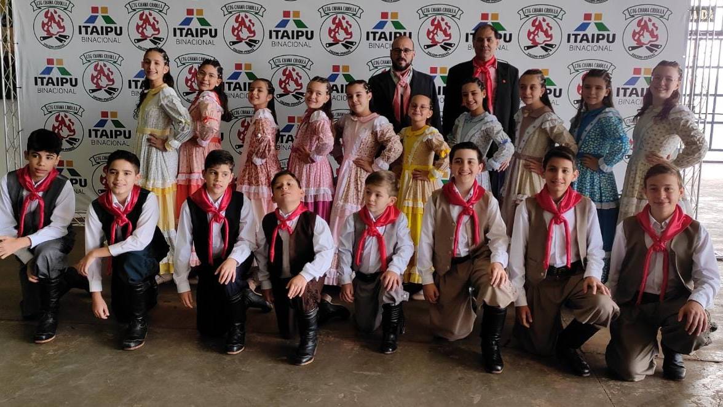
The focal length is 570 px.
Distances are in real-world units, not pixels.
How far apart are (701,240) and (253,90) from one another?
270 centimetres

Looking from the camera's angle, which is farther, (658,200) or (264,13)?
(264,13)

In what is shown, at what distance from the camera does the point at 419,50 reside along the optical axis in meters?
4.80

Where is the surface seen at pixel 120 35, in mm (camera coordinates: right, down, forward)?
(-2098, -1462, 4977)

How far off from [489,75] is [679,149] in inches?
52.3

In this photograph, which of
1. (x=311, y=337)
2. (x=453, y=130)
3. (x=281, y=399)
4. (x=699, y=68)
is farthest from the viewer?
(x=699, y=68)

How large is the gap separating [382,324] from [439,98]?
99.4 inches

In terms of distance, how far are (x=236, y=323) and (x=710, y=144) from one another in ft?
26.0

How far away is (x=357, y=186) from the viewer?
11.8 feet

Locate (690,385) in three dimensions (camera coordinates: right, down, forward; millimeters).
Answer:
(1465, 808, 2547)

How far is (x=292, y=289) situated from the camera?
2.72 metres

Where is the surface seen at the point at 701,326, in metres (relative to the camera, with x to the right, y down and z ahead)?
(1.44, 0.52, 2.43)

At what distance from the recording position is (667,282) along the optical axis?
2596 mm

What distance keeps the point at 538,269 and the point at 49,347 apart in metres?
2.45

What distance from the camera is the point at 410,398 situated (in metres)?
2.40

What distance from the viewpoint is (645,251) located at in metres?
2.63

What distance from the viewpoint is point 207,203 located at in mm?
2930

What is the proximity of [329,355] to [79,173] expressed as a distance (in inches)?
143

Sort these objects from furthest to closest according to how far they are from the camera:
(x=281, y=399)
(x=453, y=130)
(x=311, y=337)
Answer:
(x=453, y=130) > (x=311, y=337) > (x=281, y=399)

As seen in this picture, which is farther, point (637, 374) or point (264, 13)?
point (264, 13)

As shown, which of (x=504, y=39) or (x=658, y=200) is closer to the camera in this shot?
(x=658, y=200)

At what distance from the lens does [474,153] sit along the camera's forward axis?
2.92 m

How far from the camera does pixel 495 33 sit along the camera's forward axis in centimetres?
380
